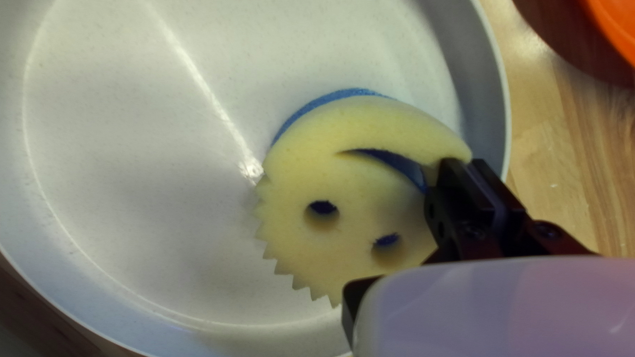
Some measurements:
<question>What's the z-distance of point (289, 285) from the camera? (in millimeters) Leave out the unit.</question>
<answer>225</answer>
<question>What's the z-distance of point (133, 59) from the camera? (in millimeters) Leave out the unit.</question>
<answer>166</answer>
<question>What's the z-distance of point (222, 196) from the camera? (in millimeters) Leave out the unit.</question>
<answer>197</answer>
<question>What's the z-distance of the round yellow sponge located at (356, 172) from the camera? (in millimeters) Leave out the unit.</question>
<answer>153</answer>
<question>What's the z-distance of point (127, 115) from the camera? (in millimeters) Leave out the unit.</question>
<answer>176</answer>
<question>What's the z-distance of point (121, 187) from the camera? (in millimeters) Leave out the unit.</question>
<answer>190</answer>
